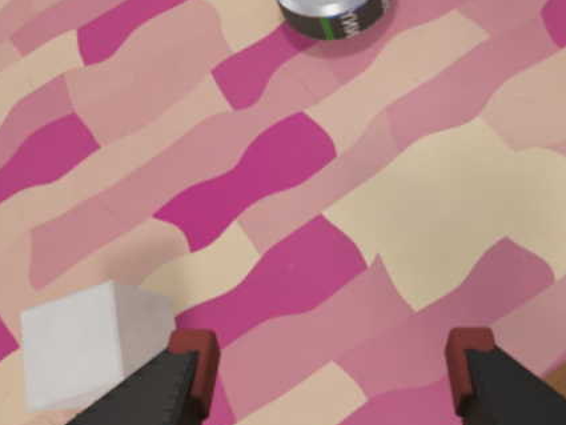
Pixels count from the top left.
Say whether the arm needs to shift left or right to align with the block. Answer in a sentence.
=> For the block, it's left.
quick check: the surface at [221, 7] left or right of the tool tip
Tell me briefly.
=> The surface at [221, 7]? left.
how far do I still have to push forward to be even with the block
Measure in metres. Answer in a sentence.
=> That'd be 0.074 m.
